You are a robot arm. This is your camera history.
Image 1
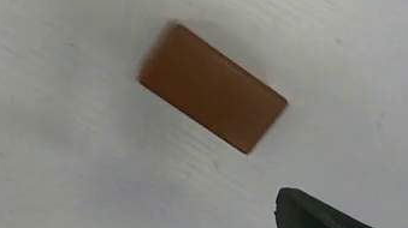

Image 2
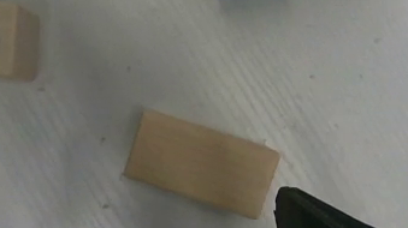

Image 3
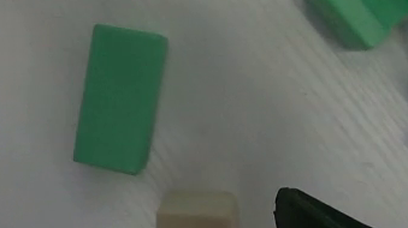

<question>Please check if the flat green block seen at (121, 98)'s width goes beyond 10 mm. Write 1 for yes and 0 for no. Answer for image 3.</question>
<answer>1</answer>
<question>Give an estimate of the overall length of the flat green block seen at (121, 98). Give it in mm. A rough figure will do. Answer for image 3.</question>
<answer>That's around 56 mm.</answer>
